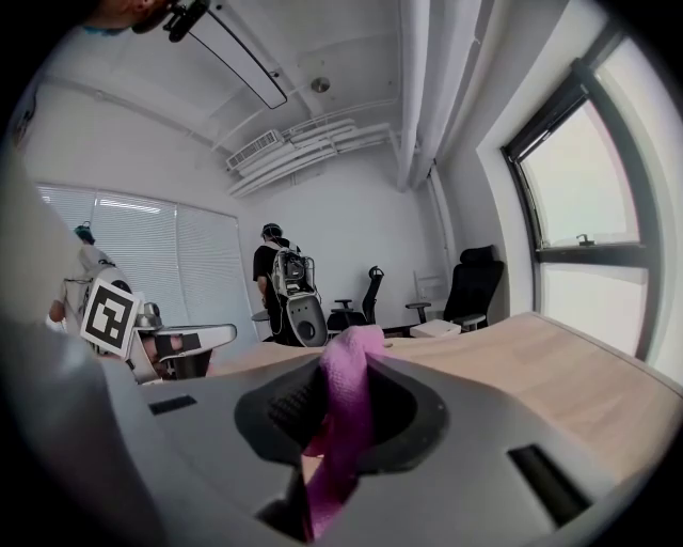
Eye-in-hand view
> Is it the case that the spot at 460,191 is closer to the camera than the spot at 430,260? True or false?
true
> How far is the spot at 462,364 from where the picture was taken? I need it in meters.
0.36
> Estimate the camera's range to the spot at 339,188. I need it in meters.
2.28
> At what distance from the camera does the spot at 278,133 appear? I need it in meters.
1.66
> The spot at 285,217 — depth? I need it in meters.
2.54
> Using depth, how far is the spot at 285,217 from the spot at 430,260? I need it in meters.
2.33
